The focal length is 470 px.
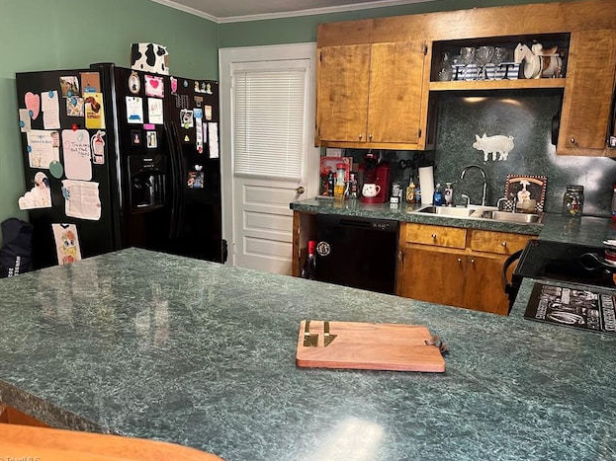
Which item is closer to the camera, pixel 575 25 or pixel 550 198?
pixel 575 25

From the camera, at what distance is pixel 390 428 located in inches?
30.7

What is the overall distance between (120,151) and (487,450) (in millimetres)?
2515

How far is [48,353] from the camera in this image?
103cm

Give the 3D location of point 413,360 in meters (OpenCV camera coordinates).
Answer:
(0.22, 0.27, 0.98)

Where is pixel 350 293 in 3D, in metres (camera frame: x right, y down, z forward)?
(0.13, 0.20, 1.48)

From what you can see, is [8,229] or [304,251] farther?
[304,251]

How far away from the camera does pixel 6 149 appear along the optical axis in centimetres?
290

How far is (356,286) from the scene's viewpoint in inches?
128

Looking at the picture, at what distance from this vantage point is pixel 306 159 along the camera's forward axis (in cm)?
404

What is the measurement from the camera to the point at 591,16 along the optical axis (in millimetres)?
2685

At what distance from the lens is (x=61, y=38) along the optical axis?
3055 mm

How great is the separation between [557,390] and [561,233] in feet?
6.25

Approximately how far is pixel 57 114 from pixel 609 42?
127 inches

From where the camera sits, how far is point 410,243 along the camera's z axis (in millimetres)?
3103

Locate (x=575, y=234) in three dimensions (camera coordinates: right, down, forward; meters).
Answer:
(1.46, 0.02, 2.53)

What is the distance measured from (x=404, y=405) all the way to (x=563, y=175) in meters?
2.90

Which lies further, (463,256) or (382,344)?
(463,256)

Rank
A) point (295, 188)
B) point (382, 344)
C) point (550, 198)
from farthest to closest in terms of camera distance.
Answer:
point (295, 188)
point (550, 198)
point (382, 344)

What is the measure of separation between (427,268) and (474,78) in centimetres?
131

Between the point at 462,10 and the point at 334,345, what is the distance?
2853 millimetres

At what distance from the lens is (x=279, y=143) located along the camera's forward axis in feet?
13.7

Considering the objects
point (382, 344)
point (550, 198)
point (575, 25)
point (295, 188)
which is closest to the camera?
point (382, 344)
